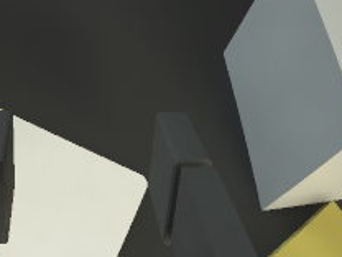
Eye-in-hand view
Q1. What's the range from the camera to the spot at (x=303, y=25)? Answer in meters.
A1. 0.138

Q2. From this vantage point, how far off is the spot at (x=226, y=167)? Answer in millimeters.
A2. 170

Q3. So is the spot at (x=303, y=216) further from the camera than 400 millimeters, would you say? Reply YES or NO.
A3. NO

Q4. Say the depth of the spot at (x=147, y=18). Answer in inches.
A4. 7.3

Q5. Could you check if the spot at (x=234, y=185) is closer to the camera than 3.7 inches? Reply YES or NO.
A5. NO

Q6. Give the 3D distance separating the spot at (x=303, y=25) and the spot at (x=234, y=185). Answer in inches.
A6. 2.2

